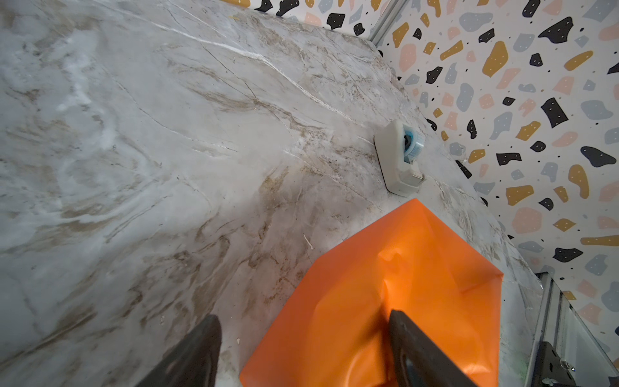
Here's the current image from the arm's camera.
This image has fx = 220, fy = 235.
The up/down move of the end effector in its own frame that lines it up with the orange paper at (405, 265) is 9 mm up.
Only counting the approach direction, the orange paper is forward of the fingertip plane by 24 mm.
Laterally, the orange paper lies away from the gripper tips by 52 mm right.
